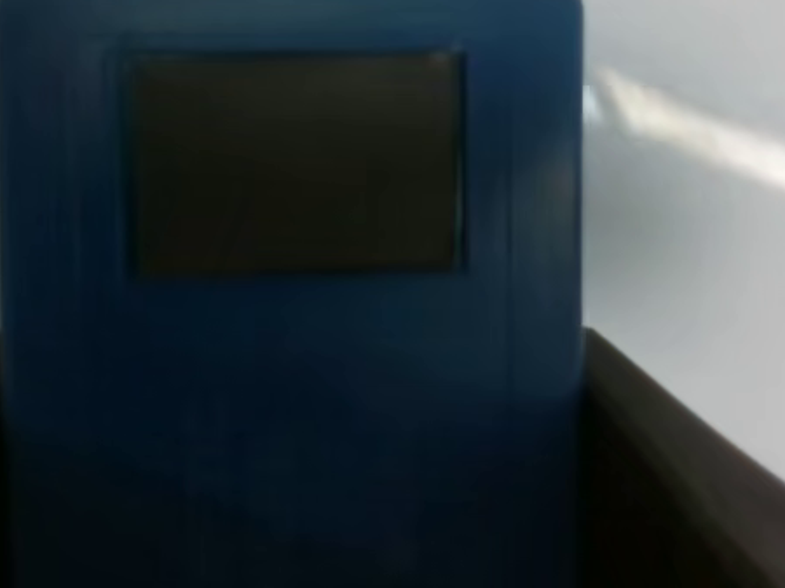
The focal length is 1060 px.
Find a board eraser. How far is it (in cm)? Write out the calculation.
Location: (290, 273)
Endpoints: (2, 270), (580, 270)
Span in the image = 580 - 2 = 578 px
Actual span ≈ 5.3 cm
Distance = focal length · actual span / span in the image = 1060 · 5.3 / 578 = 9.7 cm
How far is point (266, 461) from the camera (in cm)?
9.7
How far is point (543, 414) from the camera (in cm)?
9.9
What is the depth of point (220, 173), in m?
0.094
